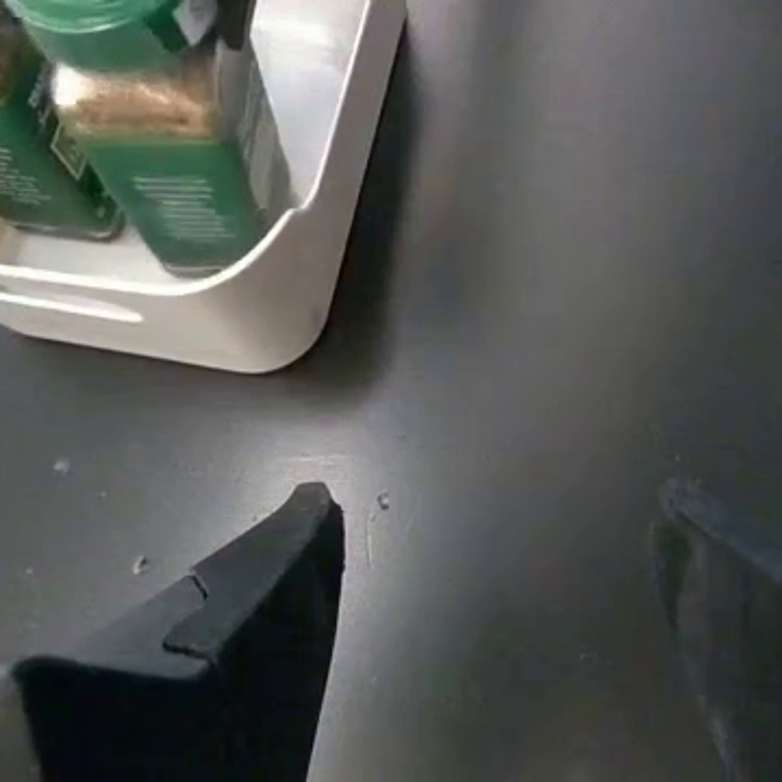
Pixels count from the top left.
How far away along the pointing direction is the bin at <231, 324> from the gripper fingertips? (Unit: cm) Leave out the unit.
8.5
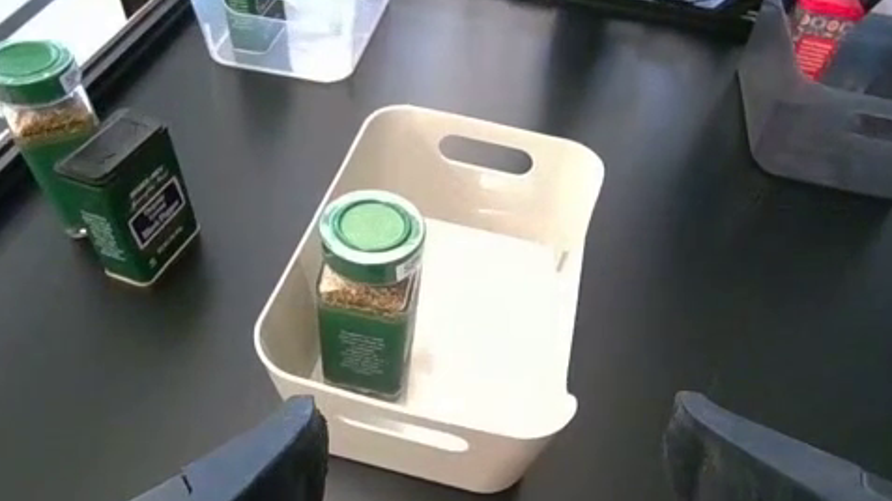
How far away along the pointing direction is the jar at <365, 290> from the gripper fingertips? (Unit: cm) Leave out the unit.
14.9
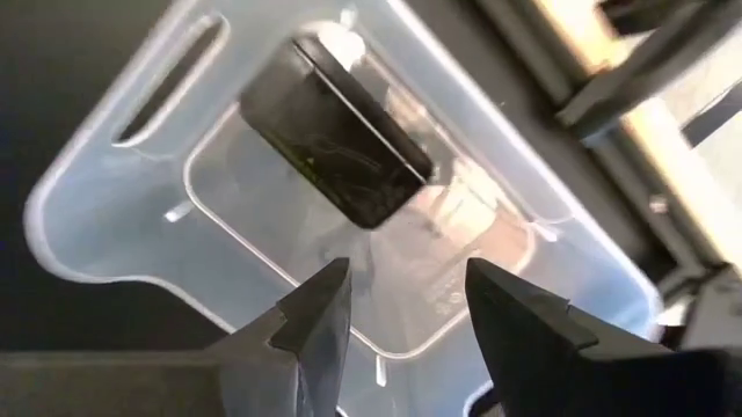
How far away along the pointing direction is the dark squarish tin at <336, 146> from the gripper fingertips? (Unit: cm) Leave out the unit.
9.1
